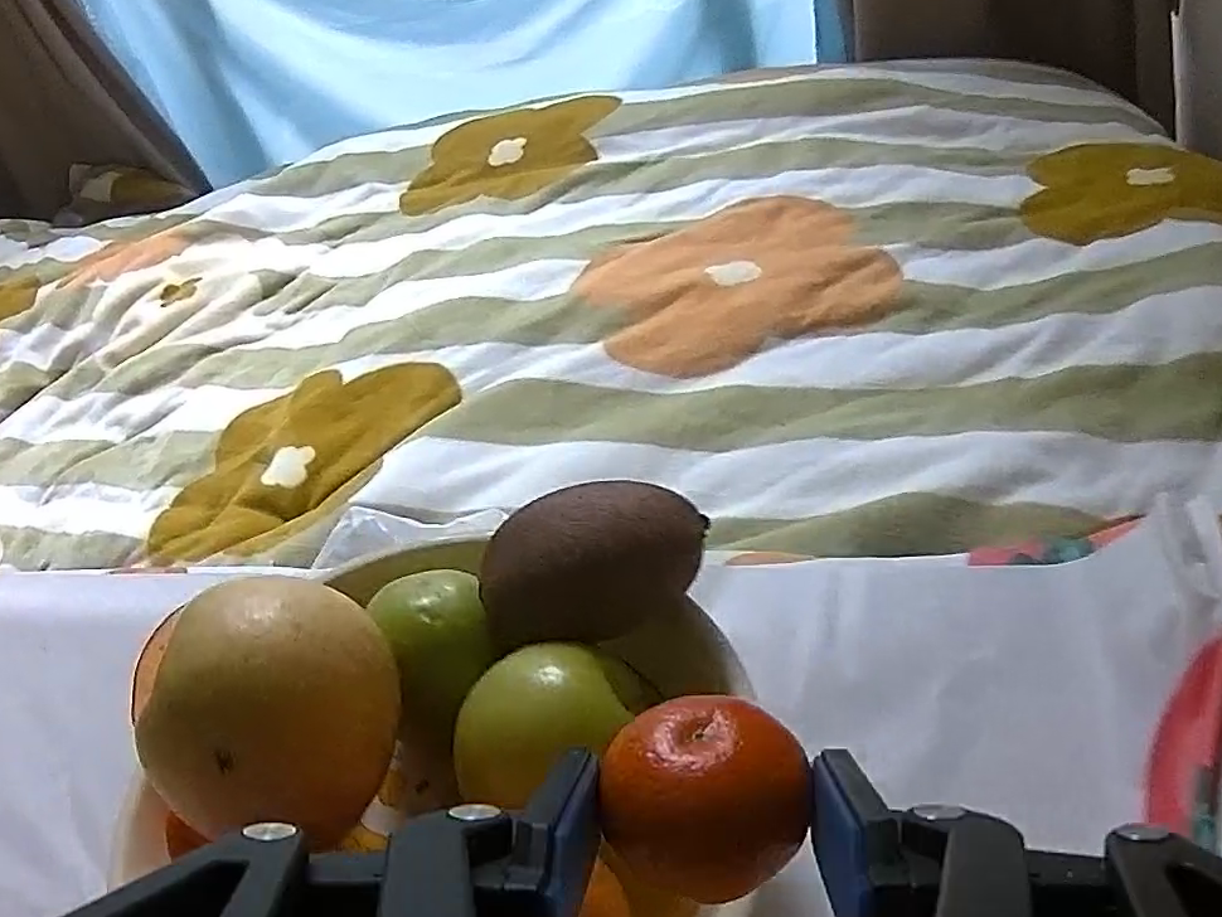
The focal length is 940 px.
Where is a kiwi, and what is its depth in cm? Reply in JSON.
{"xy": [583, 562], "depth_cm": 25.1}
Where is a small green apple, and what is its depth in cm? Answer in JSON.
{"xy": [542, 704], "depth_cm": 22.9}
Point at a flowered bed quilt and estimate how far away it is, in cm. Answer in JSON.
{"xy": [947, 306], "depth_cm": 72.7}
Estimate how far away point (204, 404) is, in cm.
86.4
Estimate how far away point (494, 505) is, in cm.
64.3
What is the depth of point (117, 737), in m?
0.318
